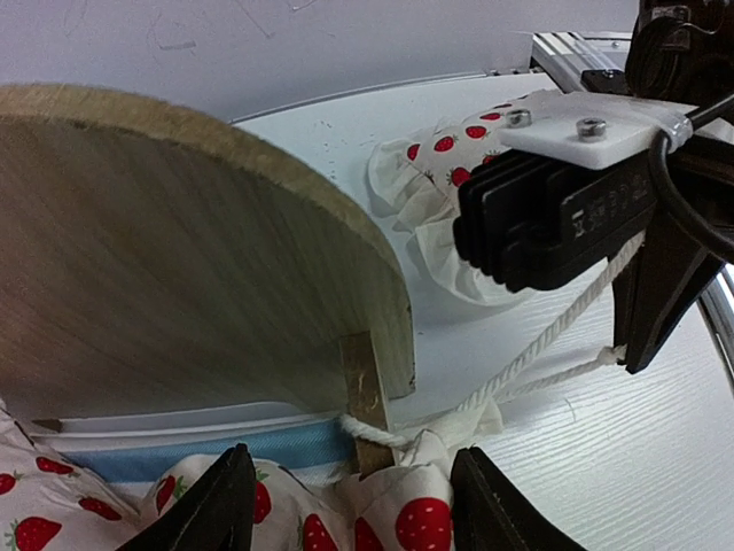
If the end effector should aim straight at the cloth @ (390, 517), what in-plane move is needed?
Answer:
Right 0.9 cm, down 0.5 cm
